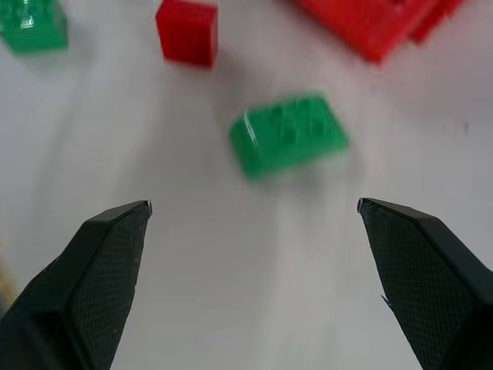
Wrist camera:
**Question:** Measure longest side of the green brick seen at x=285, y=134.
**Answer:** Somewhere around 6.0 cm.

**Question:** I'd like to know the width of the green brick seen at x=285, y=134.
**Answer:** Close to 3.5 cm.

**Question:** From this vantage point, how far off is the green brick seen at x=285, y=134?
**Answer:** It's about 16.3 cm away.

